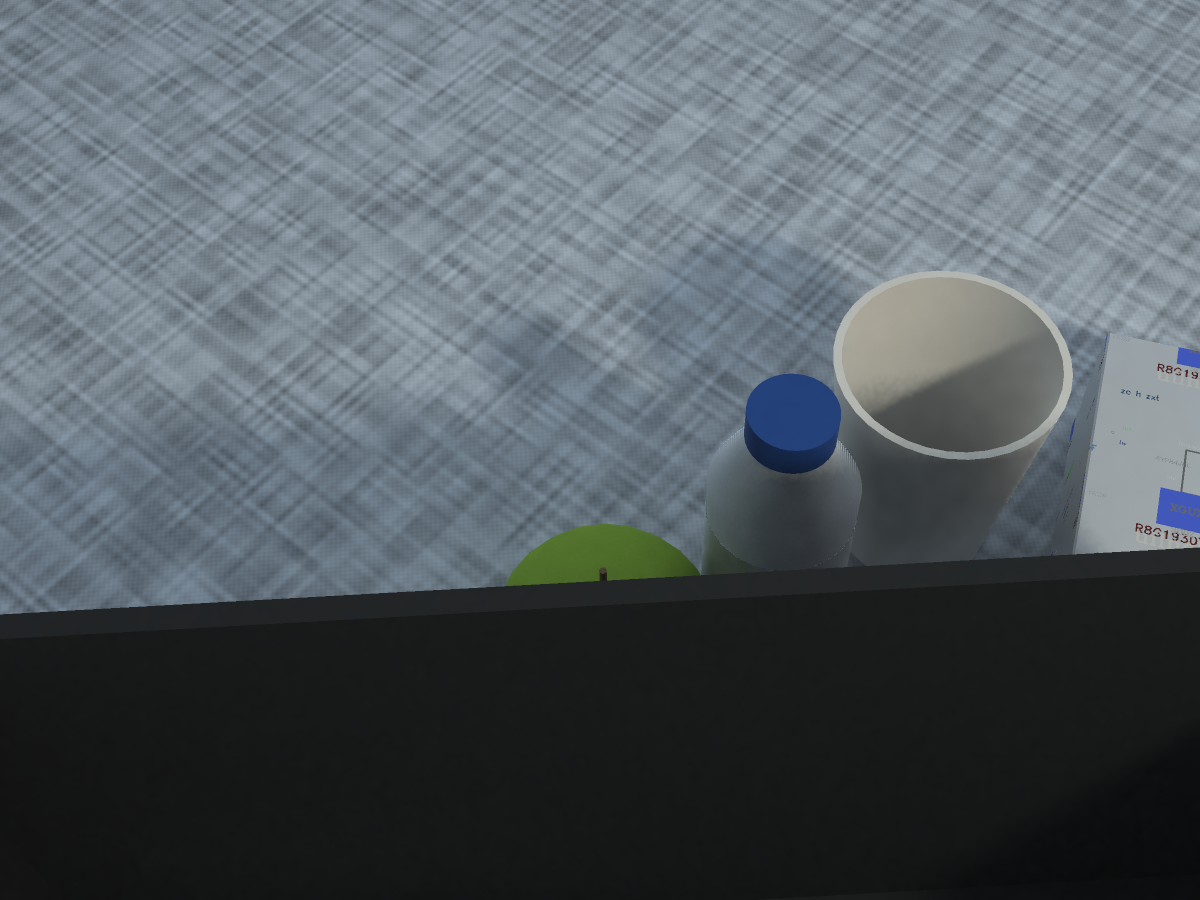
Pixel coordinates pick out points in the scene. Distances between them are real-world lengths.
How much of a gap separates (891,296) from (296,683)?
279 mm

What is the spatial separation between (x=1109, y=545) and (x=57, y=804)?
1.163 ft

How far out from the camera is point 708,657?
1.322 ft

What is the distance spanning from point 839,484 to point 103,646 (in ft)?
0.81

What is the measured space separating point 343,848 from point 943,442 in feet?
0.95

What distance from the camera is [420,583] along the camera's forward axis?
635 millimetres

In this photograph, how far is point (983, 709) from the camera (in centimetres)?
43.7

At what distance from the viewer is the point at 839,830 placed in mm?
507

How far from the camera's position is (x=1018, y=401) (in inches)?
23.48

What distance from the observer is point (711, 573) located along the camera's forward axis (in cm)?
57.1

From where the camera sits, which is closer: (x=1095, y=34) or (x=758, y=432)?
(x=758, y=432)

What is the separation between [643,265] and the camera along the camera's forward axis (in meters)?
0.72

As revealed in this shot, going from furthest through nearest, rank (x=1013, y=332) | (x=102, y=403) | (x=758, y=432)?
(x=102, y=403), (x=1013, y=332), (x=758, y=432)

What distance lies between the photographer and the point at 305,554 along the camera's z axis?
644 mm

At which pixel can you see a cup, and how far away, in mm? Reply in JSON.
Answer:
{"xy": [946, 396], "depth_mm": 625}

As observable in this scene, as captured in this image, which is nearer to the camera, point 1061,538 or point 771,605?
point 771,605

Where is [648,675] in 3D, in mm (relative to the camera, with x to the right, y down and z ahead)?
(12, 57, 410)

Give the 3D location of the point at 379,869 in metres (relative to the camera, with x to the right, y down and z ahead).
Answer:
(-0.070, 0.134, 0.515)
